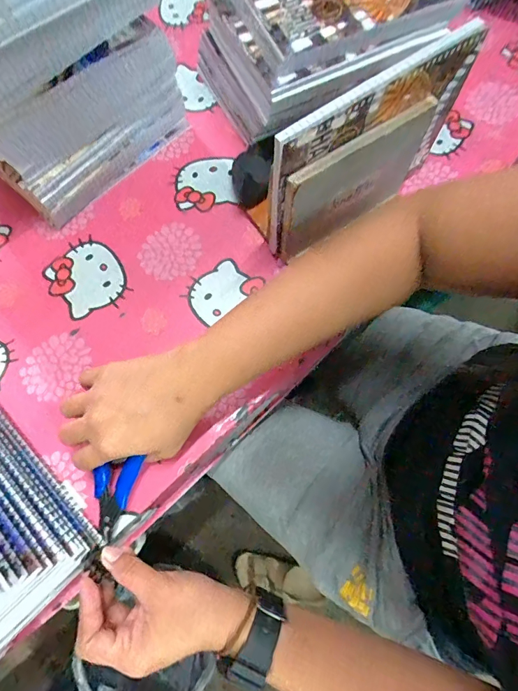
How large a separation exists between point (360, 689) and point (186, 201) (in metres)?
0.461

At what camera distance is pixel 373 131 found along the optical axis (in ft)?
1.061

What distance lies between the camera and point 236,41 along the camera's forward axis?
1.302 feet

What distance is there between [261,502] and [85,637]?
20.9cm

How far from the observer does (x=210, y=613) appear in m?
0.291

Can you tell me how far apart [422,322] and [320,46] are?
0.329 meters

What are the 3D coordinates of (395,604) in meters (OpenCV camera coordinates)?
(0.131, 0.249, 0.385)

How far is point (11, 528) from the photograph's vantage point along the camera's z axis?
24.8cm

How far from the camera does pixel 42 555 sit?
0.828ft

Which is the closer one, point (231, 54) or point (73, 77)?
point (73, 77)

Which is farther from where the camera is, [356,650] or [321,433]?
[321,433]

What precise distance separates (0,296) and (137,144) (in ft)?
0.721

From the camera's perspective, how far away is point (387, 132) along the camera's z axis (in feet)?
1.090

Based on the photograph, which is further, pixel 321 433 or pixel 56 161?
pixel 321 433

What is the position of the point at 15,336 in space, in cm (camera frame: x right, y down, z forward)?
(-24.1, -0.9, 39.5)

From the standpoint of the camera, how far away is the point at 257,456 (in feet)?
1.460

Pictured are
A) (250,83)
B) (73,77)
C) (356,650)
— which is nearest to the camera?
(356,650)

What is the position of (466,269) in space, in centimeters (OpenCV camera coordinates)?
(17.8, -6.6, 34.3)

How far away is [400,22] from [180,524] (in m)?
1.105

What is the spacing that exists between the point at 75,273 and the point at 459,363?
1.441ft

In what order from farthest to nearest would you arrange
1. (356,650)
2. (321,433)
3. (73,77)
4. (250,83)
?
(321,433) → (250,83) → (73,77) → (356,650)

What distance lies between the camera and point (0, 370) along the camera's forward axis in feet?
1.258

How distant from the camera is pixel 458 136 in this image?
0.472 metres
